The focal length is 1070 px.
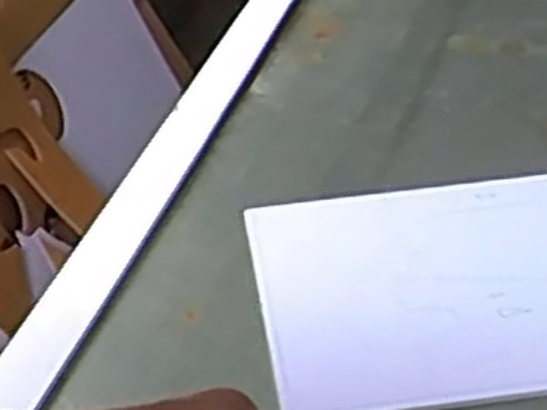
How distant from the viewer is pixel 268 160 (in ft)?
1.79

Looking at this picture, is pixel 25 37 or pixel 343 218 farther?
pixel 25 37

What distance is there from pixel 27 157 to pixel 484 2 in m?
0.97

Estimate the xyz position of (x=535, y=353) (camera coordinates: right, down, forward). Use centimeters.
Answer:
(10.7, 6.1, 43.1)

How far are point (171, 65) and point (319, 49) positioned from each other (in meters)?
1.28

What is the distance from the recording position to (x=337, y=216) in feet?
1.67

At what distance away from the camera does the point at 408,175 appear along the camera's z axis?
1.757 ft

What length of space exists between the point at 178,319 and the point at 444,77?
0.24 meters

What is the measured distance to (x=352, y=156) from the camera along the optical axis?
1.816ft

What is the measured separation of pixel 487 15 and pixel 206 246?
285 mm

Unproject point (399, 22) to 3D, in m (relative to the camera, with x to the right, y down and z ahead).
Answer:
(0.079, -0.115, 0.668)

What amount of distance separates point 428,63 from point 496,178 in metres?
0.13

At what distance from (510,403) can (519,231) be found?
10.0 centimetres

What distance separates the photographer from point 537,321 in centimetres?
44.4

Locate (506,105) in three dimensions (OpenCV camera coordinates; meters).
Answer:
(0.132, -0.056, 0.596)

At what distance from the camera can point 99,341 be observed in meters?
0.46

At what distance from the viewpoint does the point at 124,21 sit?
178.9 centimetres

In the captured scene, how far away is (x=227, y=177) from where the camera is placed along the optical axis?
0.53 metres

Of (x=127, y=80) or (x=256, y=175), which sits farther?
(x=127, y=80)

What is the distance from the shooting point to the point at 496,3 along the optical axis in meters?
0.69

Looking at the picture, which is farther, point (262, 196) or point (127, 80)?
point (127, 80)
